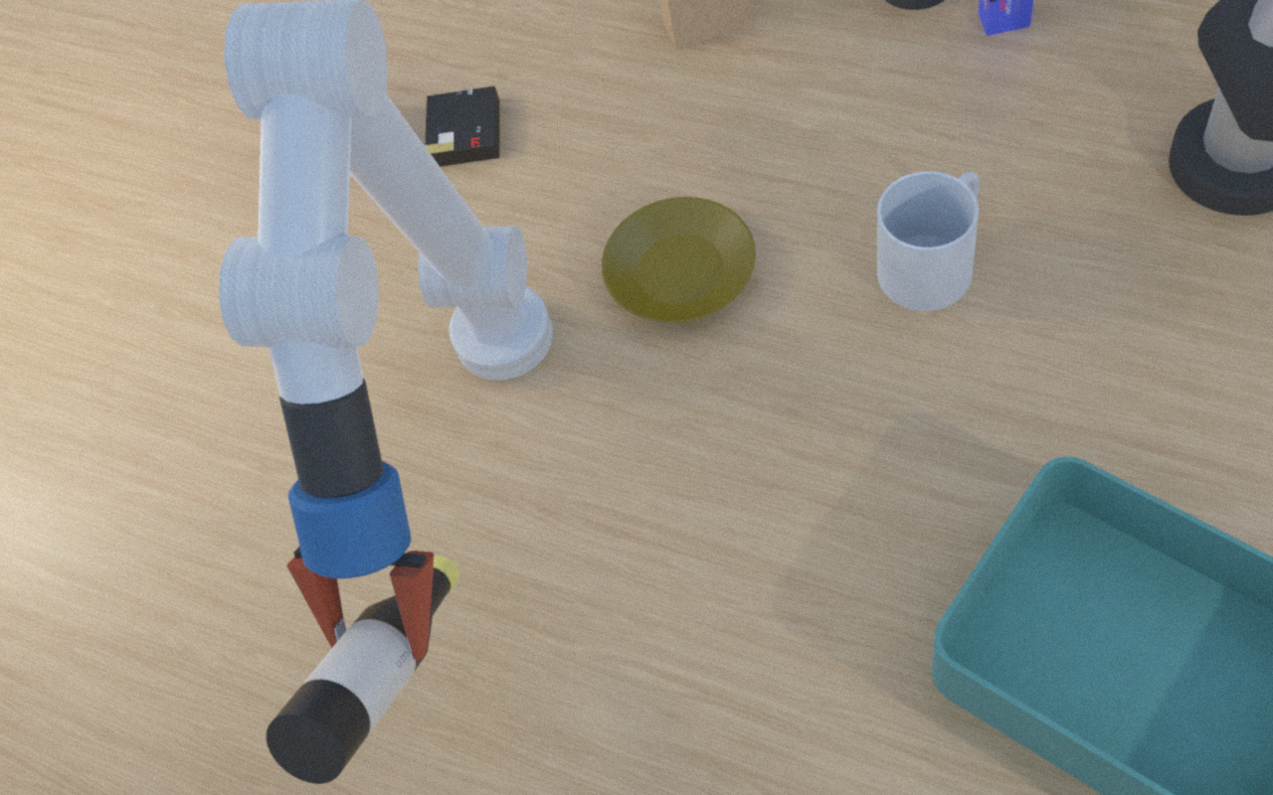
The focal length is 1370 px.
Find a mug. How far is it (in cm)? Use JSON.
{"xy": [927, 224], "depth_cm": 133.6}
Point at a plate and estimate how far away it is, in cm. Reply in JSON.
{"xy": [678, 259], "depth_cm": 138.2}
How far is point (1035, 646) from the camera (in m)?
1.128
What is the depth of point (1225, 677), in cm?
109.2
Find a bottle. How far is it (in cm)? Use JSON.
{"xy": [350, 689], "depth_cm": 96.6}
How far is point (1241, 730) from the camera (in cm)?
107.0
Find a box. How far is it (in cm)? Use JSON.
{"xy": [463, 126], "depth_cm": 149.3}
